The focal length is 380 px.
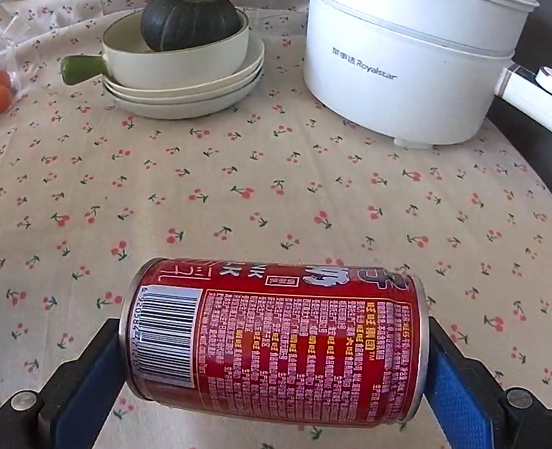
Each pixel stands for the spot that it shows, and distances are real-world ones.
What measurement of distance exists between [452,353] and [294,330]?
0.142 ft

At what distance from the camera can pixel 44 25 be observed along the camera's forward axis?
0.405 m

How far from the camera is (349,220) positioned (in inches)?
11.03

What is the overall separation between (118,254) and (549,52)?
56.7 centimetres

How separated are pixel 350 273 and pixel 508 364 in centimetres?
18.3

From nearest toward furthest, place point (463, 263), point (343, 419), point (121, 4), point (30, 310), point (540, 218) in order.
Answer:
point (343, 419) < point (30, 310) < point (463, 263) < point (540, 218) < point (121, 4)

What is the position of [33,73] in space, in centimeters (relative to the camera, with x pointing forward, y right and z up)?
(40.8, -33.3, 20.7)

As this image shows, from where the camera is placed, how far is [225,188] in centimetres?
29.3

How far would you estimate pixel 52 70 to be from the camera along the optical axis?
41.5cm

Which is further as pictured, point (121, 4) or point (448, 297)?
point (121, 4)

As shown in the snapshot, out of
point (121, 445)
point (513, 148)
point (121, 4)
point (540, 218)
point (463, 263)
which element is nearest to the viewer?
point (121, 445)

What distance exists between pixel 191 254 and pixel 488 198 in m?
0.266

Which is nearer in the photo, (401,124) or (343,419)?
(343,419)

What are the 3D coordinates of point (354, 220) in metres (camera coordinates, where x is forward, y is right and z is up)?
(0.281, 0.059, 0.003)

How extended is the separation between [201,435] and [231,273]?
0.394 ft

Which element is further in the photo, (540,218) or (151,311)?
(540,218)

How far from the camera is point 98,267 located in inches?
9.57

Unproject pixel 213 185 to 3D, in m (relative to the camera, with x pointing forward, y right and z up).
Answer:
(0.295, -0.050, 0.031)

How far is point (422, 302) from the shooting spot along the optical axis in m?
0.096

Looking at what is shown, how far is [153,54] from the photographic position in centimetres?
28.5

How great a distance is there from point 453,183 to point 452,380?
0.280 m

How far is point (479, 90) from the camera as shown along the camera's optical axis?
0.972 ft

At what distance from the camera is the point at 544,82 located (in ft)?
0.860
